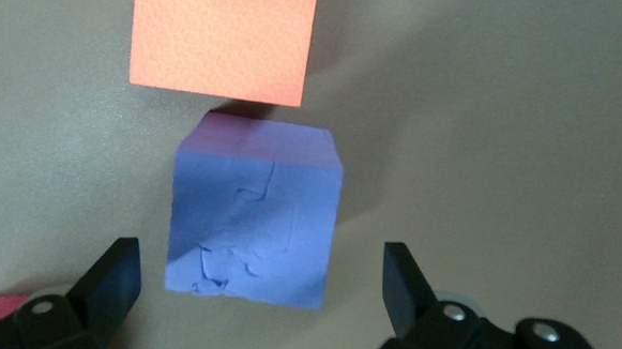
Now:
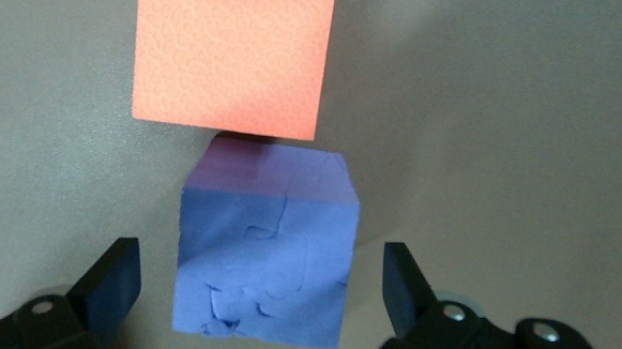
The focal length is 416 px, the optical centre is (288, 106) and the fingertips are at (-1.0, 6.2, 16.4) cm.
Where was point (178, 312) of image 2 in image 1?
[170, 272]
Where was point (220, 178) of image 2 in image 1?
[211, 144]
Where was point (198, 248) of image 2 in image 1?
[190, 211]
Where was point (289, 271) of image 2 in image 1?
[276, 232]
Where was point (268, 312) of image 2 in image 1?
[255, 272]
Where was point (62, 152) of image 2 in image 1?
[60, 126]
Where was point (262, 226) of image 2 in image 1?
[251, 189]
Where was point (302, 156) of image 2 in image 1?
[291, 130]
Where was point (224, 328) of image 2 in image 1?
[214, 286]
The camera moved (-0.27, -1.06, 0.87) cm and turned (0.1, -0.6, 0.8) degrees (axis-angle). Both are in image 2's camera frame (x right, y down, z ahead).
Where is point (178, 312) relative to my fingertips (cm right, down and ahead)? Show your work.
Same point in image 1: (170, 272)
Lens distortion: small
Without the rotation = (170, 272) rotated by (-0.1, 0.6, -0.8) degrees = (177, 274)
Parallax in y = 274 - 312 = -38 px
Pixels from centre = 274 - 106 = 168 px
Depth = (focal length · move down - pixels from centre · move ahead) / parallax = (416 · (-1.06) - 168 · 0.87) / (-38) = (-440.96 - 146.16) / (-38) = -587.12 / (-38) = 15.5 cm
Right of the camera = (x - centre x) · depth / focal length = (178 - 288) · 15.5 / 416 = -4.1 cm
Down from the camera = (y - centre y) · depth / focal length = (312 - 106) · 15.5 / 416 = 7.7 cm
From the fingertips = (right, down, depth) - fingertips = (-4.1, 7.7, 15.5) - (-1.0, 6.2, 16.4) = (-3.1, 1.5, -0.9) cm
Would the fingertips close on that exact spot? maybe
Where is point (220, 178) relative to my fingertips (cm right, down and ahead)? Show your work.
Same point in image 1: (211, 144)
Lens distortion: small
Without the rotation = (211, 144) rotated by (-0.1, 0.6, -0.8) degrees = (216, 146)
Parallax in y = 146 - 178 = -32 px
Pixels from centre = 146 - 106 = 40 px
Depth = (focal length · move down - pixels from centre · move ahead) / parallax = (416 · (-1.06) - 40 · 0.87) / (-32) = (-440.96 - 34.8) / (-32) = -475.76 / (-32) = 14.9 cm
Right of the camera = (x - centre x) · depth / focal length = (220 - 288) · 14.9 / 416 = -2.4 cm
Down from the camera = (y - centre y) · depth / focal length = (178 - 106) · 14.9 / 416 = 2.6 cm
From the fingertips = (right, down, depth) - fingertips = (-2.4, 2.6, 14.9) - (-1.0, 6.2, 16.4) = (-1.4, -3.6, -1.5) cm
Would the fingertips close on that exact spot? no
